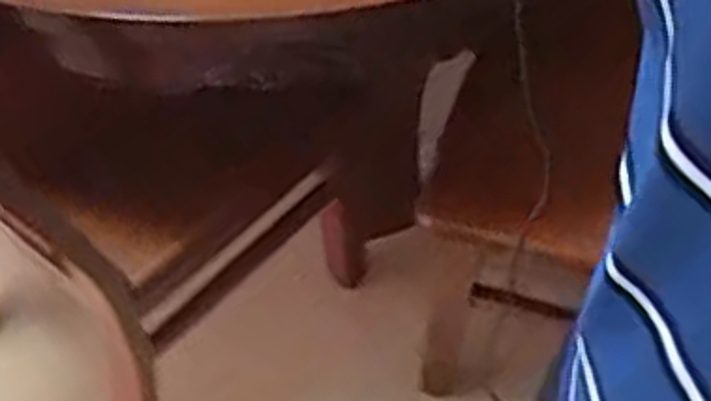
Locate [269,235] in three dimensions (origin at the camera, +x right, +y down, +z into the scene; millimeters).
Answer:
(-109, 44, 1362)

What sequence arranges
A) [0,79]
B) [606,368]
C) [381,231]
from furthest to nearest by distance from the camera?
1. [381,231]
2. [0,79]
3. [606,368]

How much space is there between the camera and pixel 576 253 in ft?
3.413

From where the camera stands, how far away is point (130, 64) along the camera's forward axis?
0.991 m

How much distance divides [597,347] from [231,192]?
0.735 m

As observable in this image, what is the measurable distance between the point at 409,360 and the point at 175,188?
584mm

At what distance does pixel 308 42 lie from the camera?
0.960 m

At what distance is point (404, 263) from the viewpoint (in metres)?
1.596

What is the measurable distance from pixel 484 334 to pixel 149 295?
498 mm

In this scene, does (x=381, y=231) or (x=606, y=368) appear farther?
(x=381, y=231)

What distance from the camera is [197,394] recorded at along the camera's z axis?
4.845 feet

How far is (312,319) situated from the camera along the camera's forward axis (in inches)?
61.05

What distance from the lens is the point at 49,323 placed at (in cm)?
156.9

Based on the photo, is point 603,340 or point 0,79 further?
point 0,79

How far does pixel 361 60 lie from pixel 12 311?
80.9 cm

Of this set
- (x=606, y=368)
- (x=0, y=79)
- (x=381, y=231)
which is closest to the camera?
(x=606, y=368)

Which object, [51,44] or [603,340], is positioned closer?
[603,340]

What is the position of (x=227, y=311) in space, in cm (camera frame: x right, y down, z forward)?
(-17.9, 15.6, 151.1)

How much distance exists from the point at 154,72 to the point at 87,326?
69.0 cm

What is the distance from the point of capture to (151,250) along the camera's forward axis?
1118 millimetres

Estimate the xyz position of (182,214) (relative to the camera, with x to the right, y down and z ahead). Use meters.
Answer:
(-0.181, 0.015, 1.128)

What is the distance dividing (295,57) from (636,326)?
59.1 centimetres

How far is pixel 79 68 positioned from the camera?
96.2 cm
